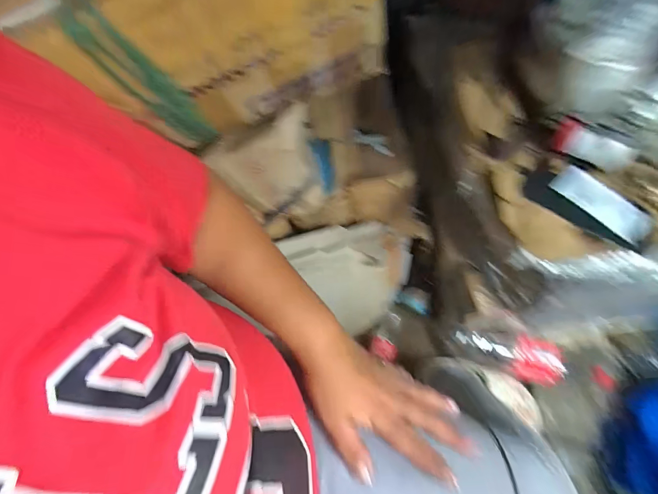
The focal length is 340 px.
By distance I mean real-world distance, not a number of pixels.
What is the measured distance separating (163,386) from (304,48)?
1.128ft

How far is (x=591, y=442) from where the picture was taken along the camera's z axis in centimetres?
65.1

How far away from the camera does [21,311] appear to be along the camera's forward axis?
13.4 cm

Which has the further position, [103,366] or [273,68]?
[273,68]

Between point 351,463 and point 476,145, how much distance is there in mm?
388

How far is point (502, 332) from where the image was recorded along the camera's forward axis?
0.694 m

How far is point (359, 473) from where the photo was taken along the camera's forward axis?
0.279m

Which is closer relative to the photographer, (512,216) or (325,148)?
(512,216)

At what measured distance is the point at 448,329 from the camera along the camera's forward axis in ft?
2.400

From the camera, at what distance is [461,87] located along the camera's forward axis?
19.29 inches

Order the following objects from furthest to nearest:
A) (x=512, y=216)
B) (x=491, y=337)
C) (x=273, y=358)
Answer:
(x=491, y=337) > (x=512, y=216) > (x=273, y=358)

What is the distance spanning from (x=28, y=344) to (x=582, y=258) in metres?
0.508

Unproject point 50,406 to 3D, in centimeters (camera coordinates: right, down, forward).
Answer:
(-10.5, 6.0, 12.7)

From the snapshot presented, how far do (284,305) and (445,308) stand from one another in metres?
0.527

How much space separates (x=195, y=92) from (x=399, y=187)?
0.320 metres

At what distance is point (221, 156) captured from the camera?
41.5 centimetres

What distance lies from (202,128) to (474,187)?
0.347 m

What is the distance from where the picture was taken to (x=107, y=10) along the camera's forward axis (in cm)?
28.8

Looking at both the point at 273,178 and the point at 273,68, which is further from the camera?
the point at 273,178

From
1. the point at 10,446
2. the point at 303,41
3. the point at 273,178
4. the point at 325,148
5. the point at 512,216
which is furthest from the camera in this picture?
the point at 325,148

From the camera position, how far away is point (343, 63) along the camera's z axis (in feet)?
1.256

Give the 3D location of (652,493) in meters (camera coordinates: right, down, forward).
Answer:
(0.539, 0.410, 0.561)

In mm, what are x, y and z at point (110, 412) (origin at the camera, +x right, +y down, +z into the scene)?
(-90, 68, 139)
